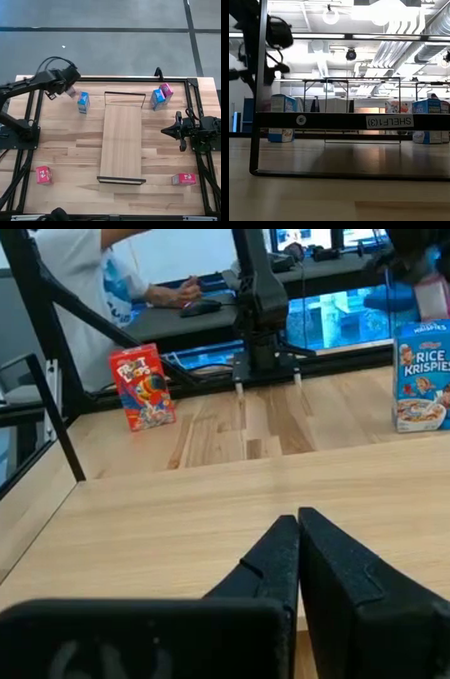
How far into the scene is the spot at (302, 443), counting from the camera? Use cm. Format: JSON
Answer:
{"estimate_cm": 51.8}
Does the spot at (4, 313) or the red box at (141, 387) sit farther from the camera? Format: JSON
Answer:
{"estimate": "spot at (4, 313)"}
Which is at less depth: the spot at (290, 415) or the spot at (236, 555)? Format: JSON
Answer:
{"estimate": "spot at (236, 555)"}
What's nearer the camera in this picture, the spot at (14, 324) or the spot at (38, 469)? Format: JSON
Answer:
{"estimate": "spot at (38, 469)"}
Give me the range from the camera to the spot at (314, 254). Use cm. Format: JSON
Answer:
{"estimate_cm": 117.2}
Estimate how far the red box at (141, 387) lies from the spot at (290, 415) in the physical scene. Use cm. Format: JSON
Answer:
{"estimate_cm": 23.2}
